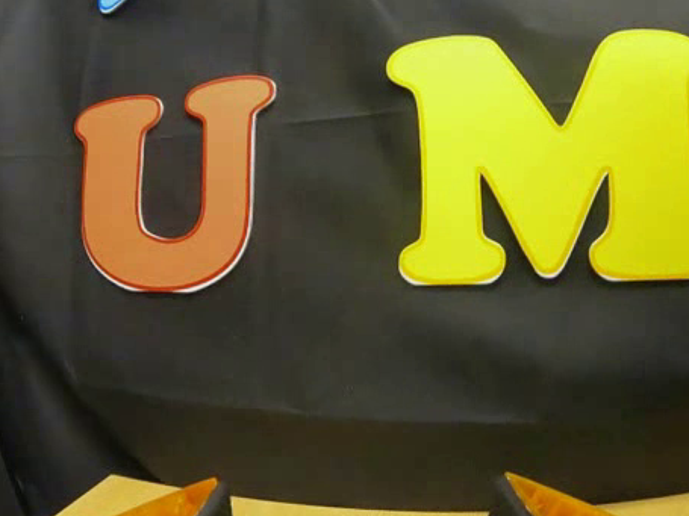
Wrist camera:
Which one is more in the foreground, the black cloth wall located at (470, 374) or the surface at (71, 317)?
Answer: black cloth wall located at (470, 374)
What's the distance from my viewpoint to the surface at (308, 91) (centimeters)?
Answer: 49.6
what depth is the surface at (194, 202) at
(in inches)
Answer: 21.3
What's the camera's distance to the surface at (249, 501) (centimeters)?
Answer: 54.7
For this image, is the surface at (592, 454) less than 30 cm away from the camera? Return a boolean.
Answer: False
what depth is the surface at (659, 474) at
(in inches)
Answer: 17.3
